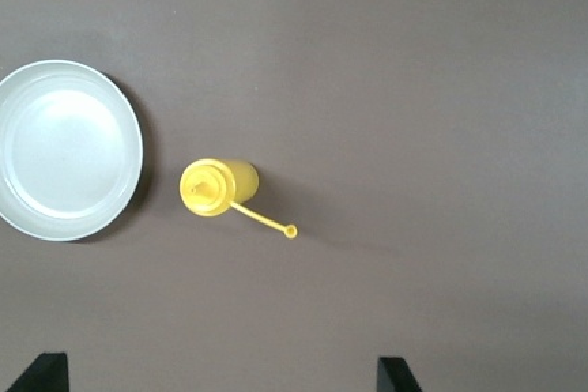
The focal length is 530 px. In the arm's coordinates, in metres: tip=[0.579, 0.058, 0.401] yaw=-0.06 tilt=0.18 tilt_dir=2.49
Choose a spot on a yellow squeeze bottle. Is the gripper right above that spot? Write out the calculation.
Yellow squeeze bottle: pixel (214, 184)
Spot straight below the gripper: (305, 224)
Error right in the image ≈ -0.064 m
Error up in the image ≈ 0.049 m
Image right, in the arm's axes = (cos(yaw), sin(yaw)) = (cos(-0.06), sin(-0.06)) = (0.998, -0.060)
Image up, in the arm's axes = (-sin(yaw), cos(yaw)) = (0.060, 0.998)
Move = error right × image right + error up × image up = -0.064 × (0.998, -0.060) + 0.049 × (0.060, 0.998) = (-0.061, 0.053) m
New position = tip + move = (0.579, 0.058) + (-0.061, 0.053) = (0.518, 0.111) m
Distance to move = √((-0.061)² + 0.053²) = 0.081 m
Lined up (within 0.02 m)? 0.081 ≥ 0.02, so no
